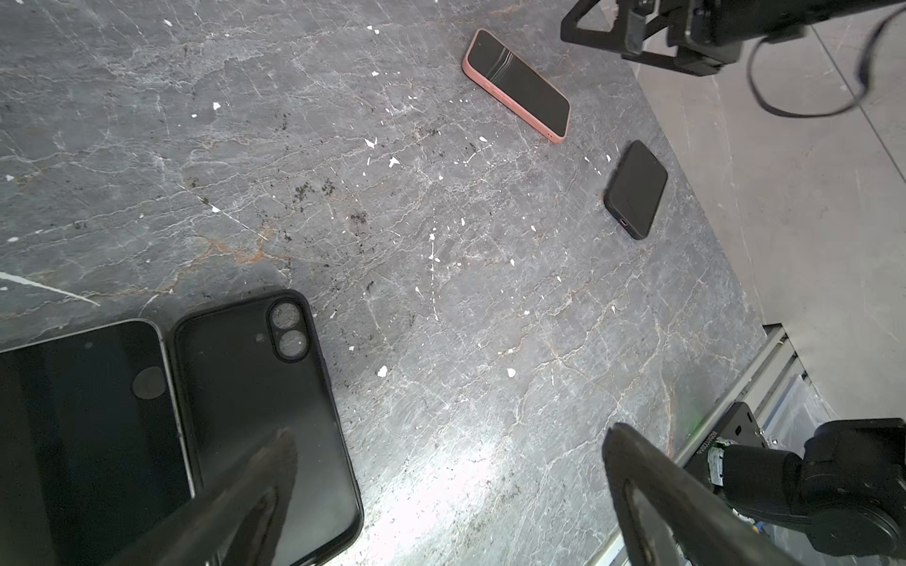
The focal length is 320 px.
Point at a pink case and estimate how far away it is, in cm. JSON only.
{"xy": [555, 137], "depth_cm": 39.1}
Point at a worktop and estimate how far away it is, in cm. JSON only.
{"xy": [441, 245], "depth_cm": 28.2}
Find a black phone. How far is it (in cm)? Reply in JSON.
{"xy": [83, 430], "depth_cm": 15.8}
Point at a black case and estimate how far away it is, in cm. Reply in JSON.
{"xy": [264, 421], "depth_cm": 19.1}
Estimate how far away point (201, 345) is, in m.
0.189
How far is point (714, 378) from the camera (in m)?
0.397
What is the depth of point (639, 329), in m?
0.364
